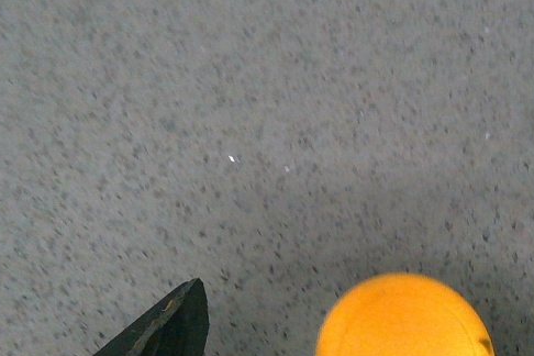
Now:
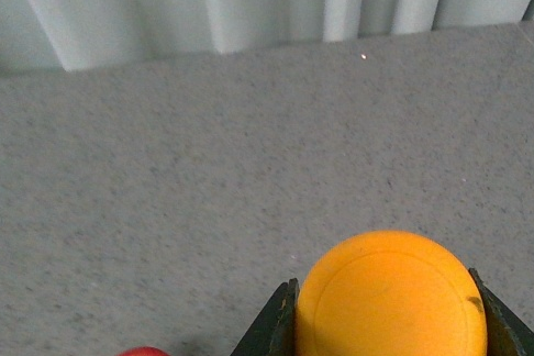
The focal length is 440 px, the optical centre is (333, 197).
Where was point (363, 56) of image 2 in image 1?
out of view
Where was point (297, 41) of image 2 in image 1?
out of view
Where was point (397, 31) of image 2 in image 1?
out of view
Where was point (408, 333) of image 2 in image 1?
moved
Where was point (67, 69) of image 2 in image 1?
out of view
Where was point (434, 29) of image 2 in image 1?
out of view
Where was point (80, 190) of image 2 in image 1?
out of view
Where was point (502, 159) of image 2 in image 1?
out of view
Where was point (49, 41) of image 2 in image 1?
out of view
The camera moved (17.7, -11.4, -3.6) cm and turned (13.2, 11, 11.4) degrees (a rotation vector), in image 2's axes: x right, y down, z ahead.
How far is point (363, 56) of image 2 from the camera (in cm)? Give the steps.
Match in image 1: out of view, so can't triangulate
Depth by eye ≈ 46.0 cm
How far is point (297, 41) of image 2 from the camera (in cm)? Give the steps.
Match in image 1: out of view, so can't triangulate
Depth by eye ≈ 47.2 cm
